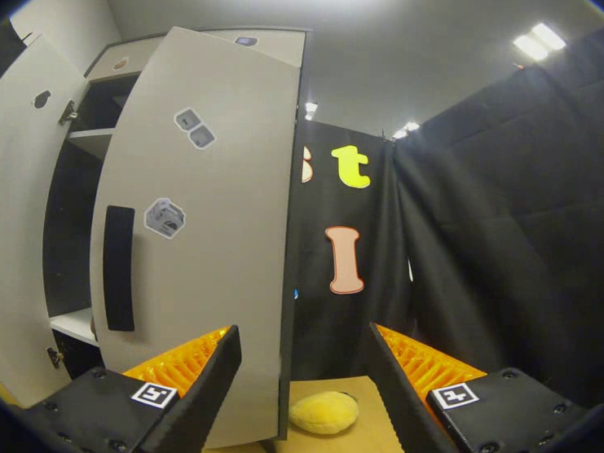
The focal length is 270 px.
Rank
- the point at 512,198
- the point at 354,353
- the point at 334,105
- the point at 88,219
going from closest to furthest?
the point at 88,219, the point at 512,198, the point at 354,353, the point at 334,105

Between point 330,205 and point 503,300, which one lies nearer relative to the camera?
point 503,300

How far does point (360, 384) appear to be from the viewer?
0.86 m

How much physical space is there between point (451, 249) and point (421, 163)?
48.8 cm

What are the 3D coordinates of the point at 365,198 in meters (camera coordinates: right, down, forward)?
(0.308, -0.154, 1.234)

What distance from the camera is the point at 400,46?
112.2cm

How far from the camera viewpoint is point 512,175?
616 millimetres

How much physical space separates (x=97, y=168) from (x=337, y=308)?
3.376ft

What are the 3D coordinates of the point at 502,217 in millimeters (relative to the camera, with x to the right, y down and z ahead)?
(639, -29, 656)

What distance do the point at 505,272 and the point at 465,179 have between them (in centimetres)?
42.0

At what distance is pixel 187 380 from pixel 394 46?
174.1 centimetres

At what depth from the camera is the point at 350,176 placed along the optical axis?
4.123ft

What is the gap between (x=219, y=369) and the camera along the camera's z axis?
0.350 feet

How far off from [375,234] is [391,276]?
23.5cm

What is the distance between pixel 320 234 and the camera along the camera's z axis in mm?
1109

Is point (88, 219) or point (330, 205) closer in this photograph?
point (88, 219)

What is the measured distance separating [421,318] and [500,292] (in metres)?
0.43

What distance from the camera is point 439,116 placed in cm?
97.9

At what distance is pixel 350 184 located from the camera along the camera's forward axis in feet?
4.07

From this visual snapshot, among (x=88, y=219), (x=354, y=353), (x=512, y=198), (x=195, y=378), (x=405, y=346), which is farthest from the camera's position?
(x=354, y=353)

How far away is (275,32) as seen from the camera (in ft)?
1.39

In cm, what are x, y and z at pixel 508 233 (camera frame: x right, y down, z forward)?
(64.0, 3.0, 62.9)

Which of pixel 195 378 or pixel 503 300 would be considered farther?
pixel 503 300
